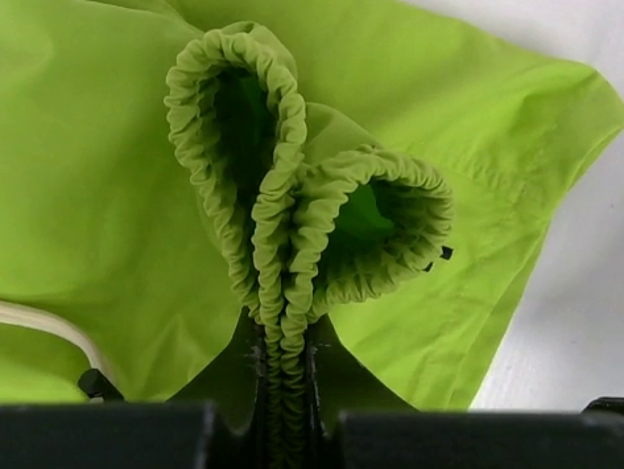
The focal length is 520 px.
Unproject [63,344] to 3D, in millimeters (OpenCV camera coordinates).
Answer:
(-102, 45, 208)

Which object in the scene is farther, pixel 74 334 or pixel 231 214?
pixel 74 334

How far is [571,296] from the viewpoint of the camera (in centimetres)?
29.0

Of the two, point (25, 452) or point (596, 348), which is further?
point (596, 348)

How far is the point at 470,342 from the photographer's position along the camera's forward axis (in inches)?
10.53

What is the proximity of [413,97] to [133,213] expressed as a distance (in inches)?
5.03

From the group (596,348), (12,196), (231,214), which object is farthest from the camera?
(596,348)

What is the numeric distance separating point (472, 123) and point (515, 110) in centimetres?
2.1

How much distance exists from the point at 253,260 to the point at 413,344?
0.16 metres

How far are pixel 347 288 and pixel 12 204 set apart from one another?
133mm

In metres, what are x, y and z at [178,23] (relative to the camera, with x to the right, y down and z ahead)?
(-0.049, -0.078, 0.192)

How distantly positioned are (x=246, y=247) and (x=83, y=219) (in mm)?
109

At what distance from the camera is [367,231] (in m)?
0.14

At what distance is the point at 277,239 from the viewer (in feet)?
0.37

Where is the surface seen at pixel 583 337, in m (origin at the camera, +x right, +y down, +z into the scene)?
(0.153, 0.058, 0.298)

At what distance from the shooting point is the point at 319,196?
11.1cm

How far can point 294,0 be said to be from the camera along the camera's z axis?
219 millimetres

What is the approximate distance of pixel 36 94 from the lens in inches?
7.25

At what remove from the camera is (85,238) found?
0.20m

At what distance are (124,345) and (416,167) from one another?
150 millimetres

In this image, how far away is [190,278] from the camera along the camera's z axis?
0.21 m

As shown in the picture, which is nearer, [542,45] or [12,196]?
[12,196]

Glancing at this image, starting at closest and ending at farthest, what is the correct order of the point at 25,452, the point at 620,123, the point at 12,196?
the point at 25,452
the point at 12,196
the point at 620,123
